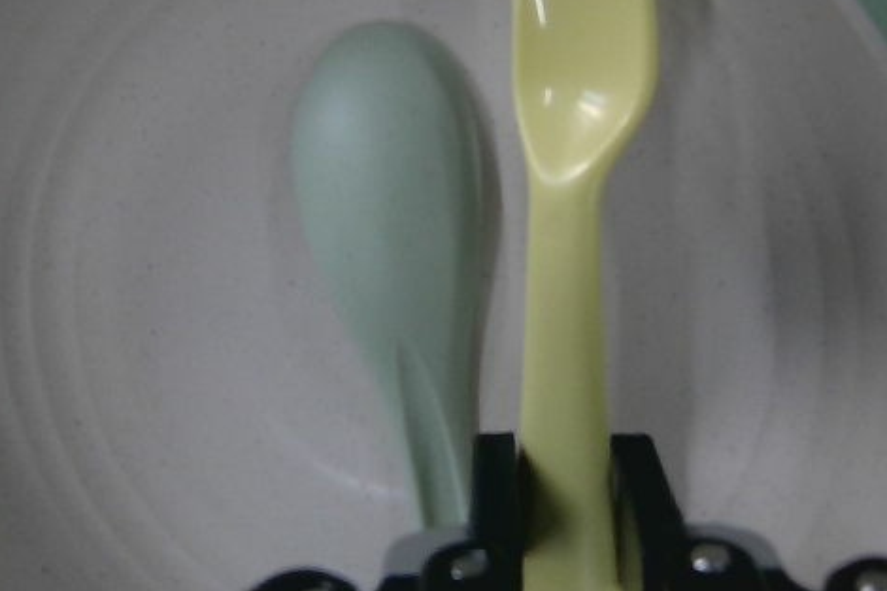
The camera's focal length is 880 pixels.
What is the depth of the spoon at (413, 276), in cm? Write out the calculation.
Real span: about 3.1 cm
Edge pixels: (333, 297), (491, 257)
Span in the image = sqrt((491 - 333)^2 + (297 - 257)^2) = 163 px
Distance from the camera = focal length * real span / span in the image = 880 * 3.1 / 163 = 16.7 cm
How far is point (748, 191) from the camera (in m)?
0.16
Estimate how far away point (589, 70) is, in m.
0.16
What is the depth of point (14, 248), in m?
0.18
